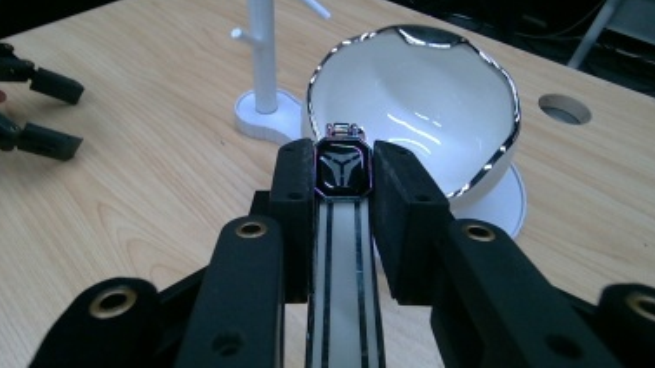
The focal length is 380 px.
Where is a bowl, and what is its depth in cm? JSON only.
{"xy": [405, 82], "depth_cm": 27.9}
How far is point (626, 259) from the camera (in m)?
0.262
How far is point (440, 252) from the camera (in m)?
0.073
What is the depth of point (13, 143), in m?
0.277
